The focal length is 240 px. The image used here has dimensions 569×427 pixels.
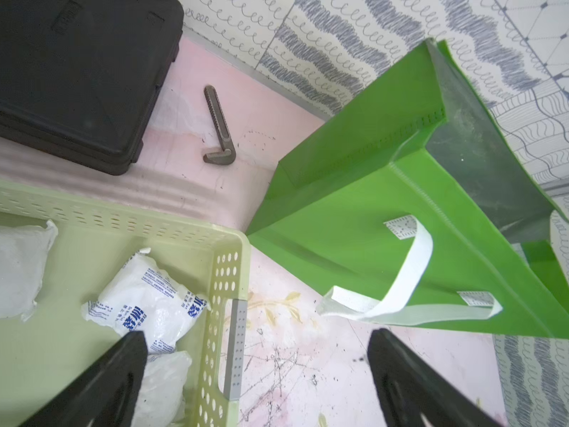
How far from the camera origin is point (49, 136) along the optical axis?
0.20 meters

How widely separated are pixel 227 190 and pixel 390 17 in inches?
12.55

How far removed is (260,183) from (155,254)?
0.18m

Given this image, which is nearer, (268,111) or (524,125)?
(268,111)

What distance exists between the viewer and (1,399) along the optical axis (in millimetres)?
181

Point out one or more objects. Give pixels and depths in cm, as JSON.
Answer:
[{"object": "white handle", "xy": [411, 266], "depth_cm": 18.8}, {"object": "black hard case", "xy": [42, 74], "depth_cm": 19.7}]

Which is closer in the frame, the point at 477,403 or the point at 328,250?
the point at 328,250

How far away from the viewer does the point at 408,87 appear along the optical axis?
8.00 inches

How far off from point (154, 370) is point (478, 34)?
22.06 inches

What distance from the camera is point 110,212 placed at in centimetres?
20.0

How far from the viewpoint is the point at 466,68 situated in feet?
1.33

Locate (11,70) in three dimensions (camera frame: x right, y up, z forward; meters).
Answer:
(-0.245, 0.120, 0.184)

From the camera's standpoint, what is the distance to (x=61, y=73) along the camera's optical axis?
0.21 meters

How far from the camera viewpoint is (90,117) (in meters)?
0.21

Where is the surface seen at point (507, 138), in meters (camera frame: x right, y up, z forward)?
(0.445, 0.143, 0.534)

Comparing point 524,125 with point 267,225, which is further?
point 524,125

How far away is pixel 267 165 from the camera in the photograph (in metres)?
0.40

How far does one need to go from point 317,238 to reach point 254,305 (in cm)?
13.6
